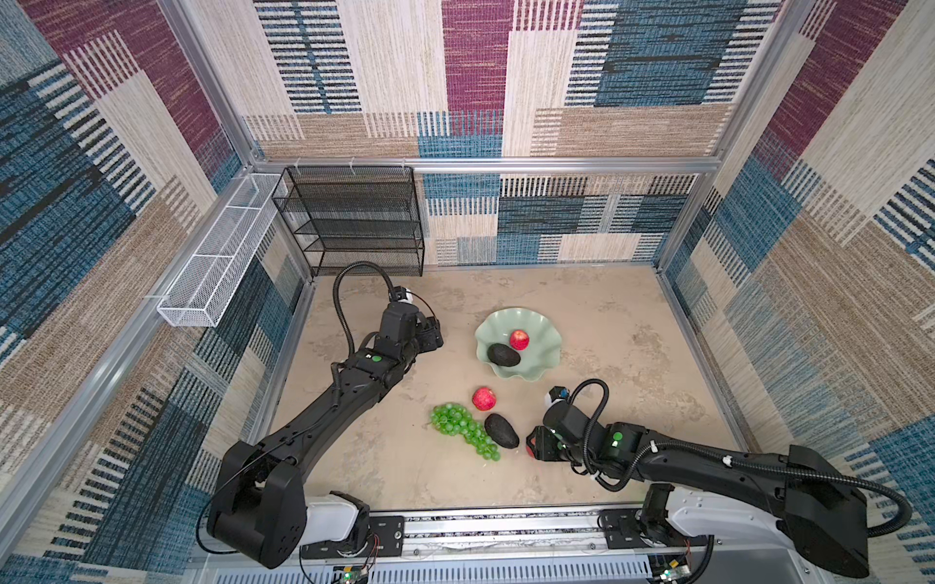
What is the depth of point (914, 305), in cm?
55.3
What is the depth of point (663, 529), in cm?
64.9
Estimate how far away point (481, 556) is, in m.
0.730
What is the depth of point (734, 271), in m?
0.939
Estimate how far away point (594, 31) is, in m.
0.752
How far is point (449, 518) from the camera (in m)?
0.781
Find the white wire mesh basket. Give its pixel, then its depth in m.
(198, 297), 0.713 m
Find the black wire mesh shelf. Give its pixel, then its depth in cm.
(345, 220), 112.1 cm
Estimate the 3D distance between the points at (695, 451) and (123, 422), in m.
0.888
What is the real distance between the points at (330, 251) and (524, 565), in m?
0.997
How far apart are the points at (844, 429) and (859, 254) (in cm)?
31.2
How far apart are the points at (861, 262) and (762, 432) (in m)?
0.442
